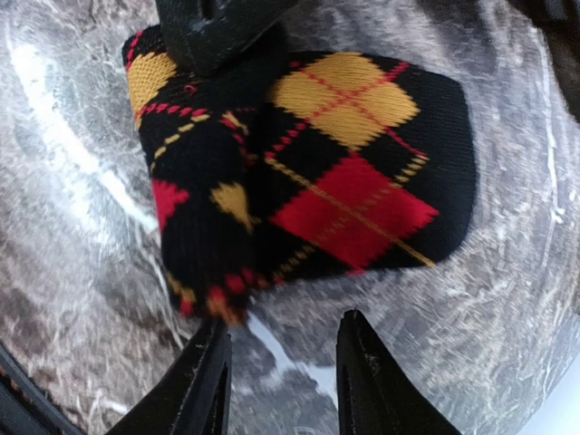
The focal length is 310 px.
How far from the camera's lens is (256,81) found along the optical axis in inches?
3.04

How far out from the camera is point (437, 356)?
0.515 ft

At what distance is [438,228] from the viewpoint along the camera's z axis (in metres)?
0.10

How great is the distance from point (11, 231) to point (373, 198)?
12.3 cm

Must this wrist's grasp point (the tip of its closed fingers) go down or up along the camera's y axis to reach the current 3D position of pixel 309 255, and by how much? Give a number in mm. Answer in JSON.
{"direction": "up", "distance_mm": 18}

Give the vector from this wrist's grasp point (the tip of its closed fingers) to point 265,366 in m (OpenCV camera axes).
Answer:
(-0.008, 0.031, 0.038)

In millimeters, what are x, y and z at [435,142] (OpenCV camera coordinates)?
(55, -27, 99)

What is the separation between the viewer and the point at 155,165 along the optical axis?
0.07 metres

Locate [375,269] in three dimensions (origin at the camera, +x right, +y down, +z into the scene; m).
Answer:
(0.033, 0.018, 0.103)

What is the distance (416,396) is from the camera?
0.04 m

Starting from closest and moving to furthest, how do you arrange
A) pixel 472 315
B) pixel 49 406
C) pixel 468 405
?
pixel 49 406 < pixel 472 315 < pixel 468 405

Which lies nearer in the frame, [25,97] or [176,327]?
[25,97]

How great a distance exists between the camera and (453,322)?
155 millimetres

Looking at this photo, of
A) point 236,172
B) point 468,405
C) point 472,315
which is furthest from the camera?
point 468,405

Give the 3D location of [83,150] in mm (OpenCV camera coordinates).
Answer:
(-62, -21, 82)

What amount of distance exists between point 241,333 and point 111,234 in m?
0.06

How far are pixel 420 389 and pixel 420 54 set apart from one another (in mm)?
185

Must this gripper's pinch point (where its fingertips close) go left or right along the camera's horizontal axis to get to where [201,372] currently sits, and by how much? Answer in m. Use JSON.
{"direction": "left", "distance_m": 0.016}

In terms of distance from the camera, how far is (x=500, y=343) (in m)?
0.19

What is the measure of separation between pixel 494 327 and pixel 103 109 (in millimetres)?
253

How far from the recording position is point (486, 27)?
0.12m

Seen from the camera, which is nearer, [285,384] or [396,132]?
[396,132]

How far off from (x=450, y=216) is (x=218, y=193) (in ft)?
0.27

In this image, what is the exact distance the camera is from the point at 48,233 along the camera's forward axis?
83mm

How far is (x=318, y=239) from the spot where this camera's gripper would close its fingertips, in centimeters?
3.1

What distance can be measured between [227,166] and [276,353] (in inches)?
3.37
